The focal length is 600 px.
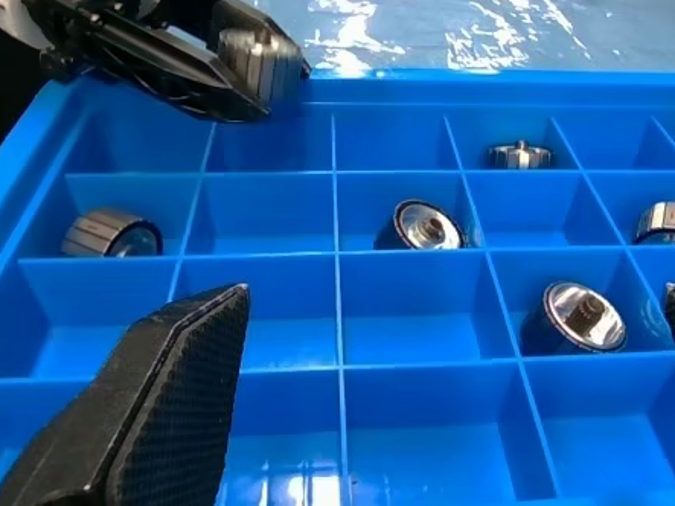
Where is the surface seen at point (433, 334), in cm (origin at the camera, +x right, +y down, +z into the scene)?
(3.7, 3.1, 22.8)

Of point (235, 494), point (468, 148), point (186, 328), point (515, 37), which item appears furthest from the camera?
point (515, 37)

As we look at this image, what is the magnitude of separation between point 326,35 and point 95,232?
295 millimetres

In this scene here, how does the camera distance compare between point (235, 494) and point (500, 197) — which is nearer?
point (235, 494)

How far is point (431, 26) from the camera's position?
476mm

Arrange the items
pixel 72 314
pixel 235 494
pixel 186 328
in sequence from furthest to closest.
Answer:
pixel 72 314
pixel 235 494
pixel 186 328

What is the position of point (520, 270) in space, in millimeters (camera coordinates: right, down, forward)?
(68, 6, 221)

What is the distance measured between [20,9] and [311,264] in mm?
147

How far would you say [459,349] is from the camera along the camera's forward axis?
224 millimetres

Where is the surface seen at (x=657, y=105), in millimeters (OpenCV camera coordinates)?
(157, -72, 281)

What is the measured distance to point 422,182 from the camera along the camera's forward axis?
246mm

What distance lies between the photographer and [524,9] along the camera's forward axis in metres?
0.511

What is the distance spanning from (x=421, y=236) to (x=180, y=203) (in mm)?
98

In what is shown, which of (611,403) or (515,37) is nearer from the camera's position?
(611,403)

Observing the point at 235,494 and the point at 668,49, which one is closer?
the point at 235,494

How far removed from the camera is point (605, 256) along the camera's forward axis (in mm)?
218

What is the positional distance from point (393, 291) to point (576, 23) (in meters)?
0.387

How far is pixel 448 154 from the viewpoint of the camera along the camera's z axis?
10.73 inches

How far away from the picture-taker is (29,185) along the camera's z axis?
0.225 metres

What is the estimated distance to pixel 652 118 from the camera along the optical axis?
0.931 feet

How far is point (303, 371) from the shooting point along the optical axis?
17.8 centimetres

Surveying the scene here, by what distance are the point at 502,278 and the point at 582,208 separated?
5.8cm

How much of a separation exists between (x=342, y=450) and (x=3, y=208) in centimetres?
13.9
